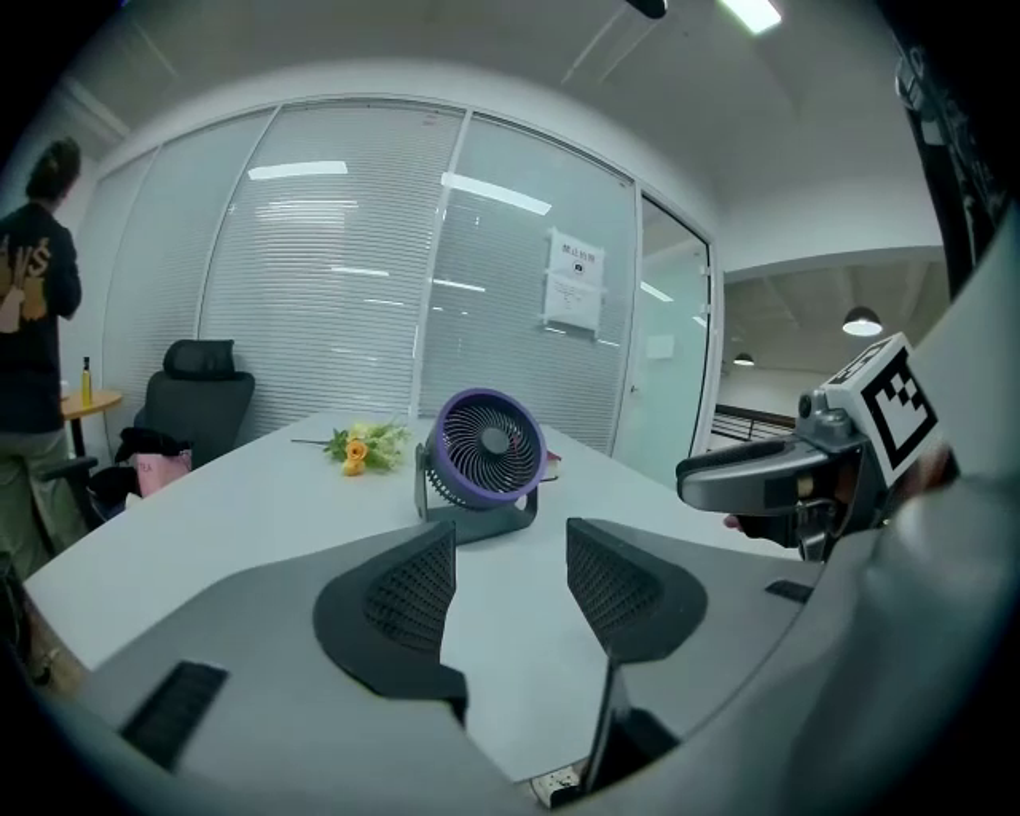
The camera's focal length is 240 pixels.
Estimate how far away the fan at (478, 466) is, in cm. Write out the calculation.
True span ≈ 15.8 cm
Edges: (416, 466), (544, 466)
Apparent span = 544 - 416 = 128 px
Distance from the camera = focal length * true span / apparent span = 240 * 15.8 / 128 = 29.6 cm
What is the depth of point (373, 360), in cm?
89.8
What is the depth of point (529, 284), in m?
1.075
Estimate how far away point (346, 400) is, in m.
0.882
